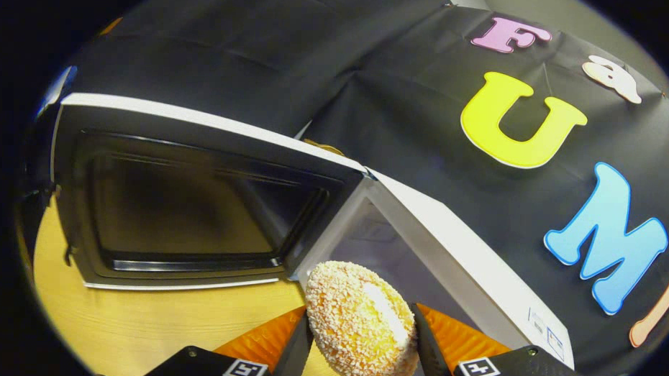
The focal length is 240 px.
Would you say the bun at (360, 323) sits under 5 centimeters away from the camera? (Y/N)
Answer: N.
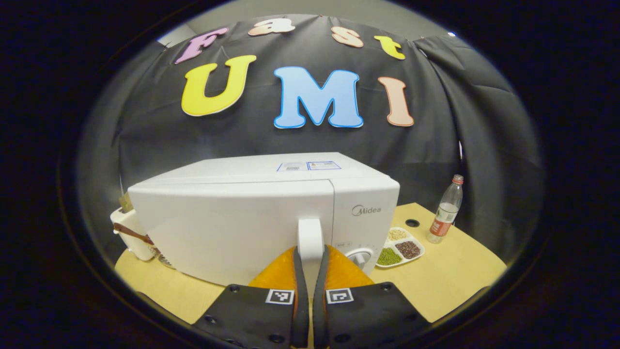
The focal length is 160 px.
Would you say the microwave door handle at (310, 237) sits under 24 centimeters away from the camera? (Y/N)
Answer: Y.
